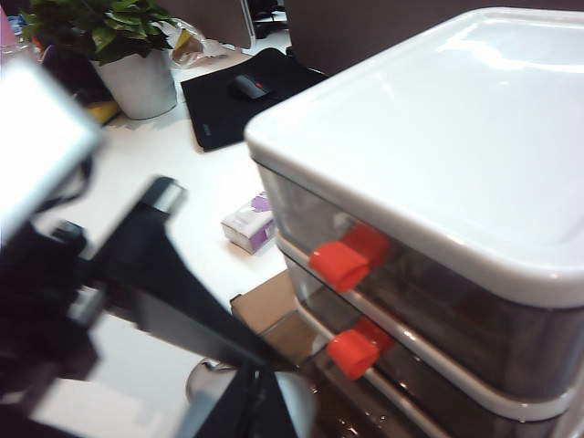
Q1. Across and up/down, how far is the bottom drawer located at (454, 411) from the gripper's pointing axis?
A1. Right: 0.064 meters / down: 0.053 meters

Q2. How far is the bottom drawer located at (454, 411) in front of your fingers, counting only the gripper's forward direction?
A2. 0.029 meters

